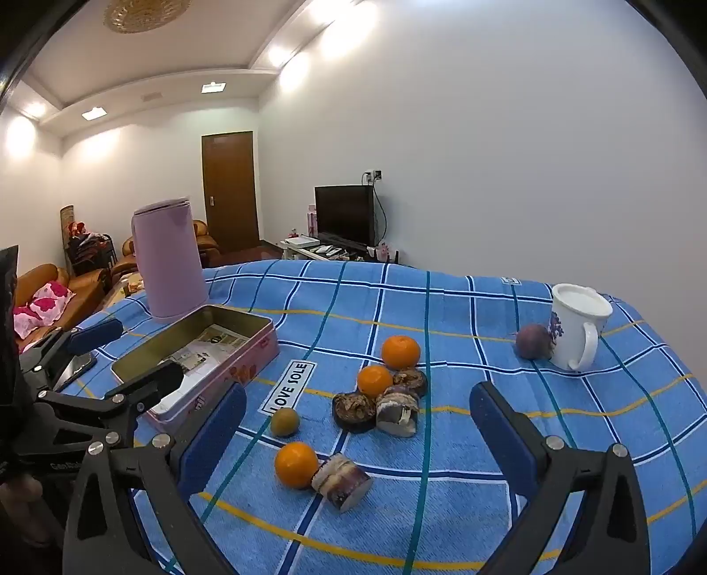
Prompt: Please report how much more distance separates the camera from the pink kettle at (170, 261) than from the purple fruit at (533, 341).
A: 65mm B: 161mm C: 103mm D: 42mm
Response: C

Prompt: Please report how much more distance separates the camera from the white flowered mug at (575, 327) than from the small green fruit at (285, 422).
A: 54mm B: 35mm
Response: B

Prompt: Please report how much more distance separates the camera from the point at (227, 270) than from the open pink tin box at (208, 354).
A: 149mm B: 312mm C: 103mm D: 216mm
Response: D

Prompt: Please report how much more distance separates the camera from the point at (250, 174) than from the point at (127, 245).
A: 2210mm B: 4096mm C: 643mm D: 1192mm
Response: D

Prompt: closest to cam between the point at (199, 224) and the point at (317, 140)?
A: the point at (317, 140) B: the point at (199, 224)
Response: A

